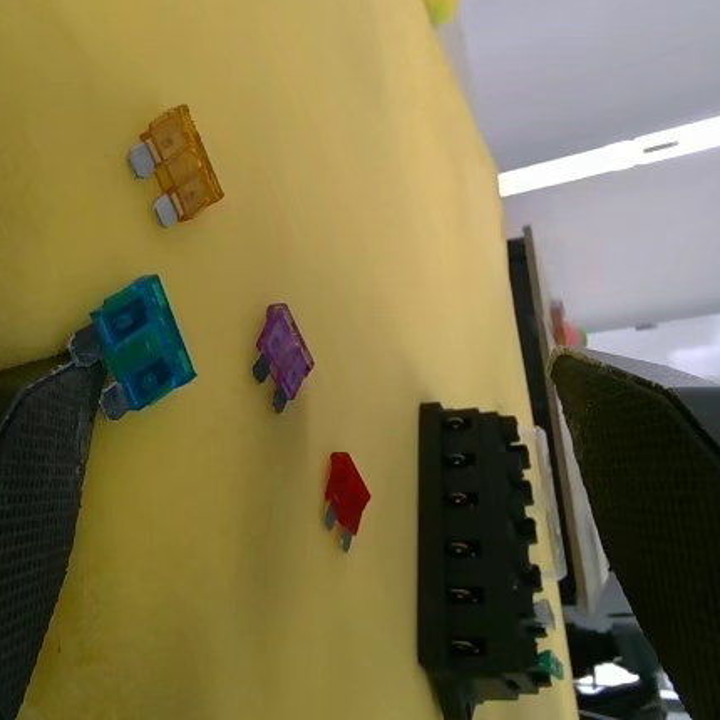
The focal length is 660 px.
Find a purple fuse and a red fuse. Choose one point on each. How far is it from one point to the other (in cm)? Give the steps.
Purple fuse: pixel (285, 359), depth ≈ 14.8 cm
Red fuse: pixel (349, 494), depth ≈ 16.7 cm
Gap in the image plane ≈ 4.0 cm
Depth gap = 16.7 - 14.8 = 1.9 cm
Straight-line distance = √(gap in the image plane² + depth gap²) = √(4.0² + 1.9²) = 4.4 cm
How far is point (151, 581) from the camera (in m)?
0.097
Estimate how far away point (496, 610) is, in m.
0.204
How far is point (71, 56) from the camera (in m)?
0.104
